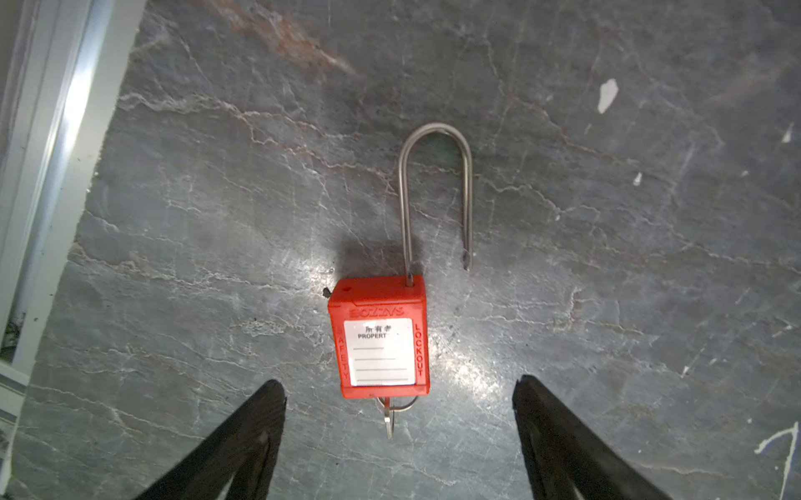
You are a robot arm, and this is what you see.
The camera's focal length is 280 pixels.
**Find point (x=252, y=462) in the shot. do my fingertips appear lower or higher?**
higher

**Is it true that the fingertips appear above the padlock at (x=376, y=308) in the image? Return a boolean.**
false

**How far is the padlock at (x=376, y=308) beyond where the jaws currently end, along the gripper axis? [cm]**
2.4 cm

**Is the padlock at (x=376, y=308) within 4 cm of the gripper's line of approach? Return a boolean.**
true

